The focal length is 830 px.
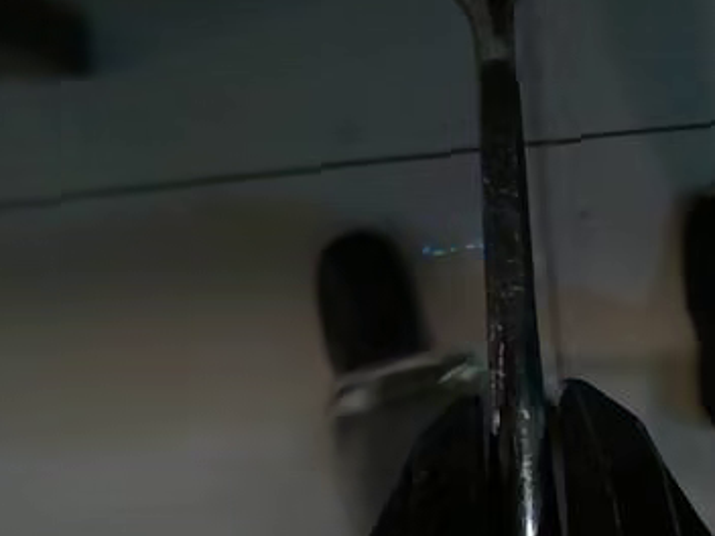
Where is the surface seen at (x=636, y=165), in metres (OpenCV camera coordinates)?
(0.206, -0.076, 0.597)

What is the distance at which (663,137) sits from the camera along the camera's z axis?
0.592 meters

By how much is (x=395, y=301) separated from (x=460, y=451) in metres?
0.514

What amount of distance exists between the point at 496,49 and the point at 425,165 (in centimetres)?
48.1

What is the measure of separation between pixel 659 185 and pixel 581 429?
0.554 m

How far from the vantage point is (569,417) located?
90 millimetres

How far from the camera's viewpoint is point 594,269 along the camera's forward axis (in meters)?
0.605

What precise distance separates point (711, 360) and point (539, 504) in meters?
0.562

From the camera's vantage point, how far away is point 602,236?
1.979 ft

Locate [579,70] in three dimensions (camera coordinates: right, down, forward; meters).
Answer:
(0.159, -0.142, 0.587)

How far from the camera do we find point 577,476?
82mm

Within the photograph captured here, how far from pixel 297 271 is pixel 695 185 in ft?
0.990

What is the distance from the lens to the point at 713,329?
23.13 inches

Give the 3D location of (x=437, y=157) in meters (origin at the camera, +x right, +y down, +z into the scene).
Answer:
(0.059, -0.080, 0.604)

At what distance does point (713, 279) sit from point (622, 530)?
577 millimetres

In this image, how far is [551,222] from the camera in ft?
1.990

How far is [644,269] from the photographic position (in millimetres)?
603

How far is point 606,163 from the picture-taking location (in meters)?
0.597
